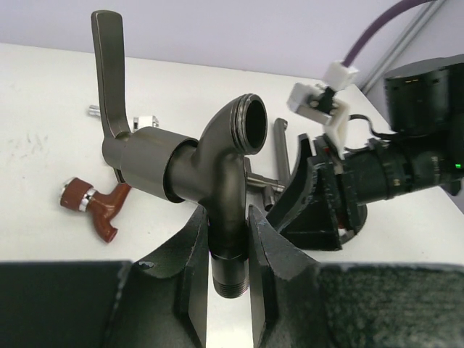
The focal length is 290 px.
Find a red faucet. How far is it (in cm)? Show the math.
Pixel: (98, 206)
Endpoints: (61, 195), (117, 213)
Size in the image = √((117 - 61)² + (213 - 195)²) = 59 px
Physical size ≈ 6.6 cm
Depth = focal length × physical size / size in the image = 290 × 6.6 / 59 = 32.4 cm
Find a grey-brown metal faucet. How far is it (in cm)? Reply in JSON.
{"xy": [209, 167], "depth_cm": 10.3}
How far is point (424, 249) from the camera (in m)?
0.528
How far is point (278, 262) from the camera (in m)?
0.078
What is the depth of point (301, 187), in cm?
31.4
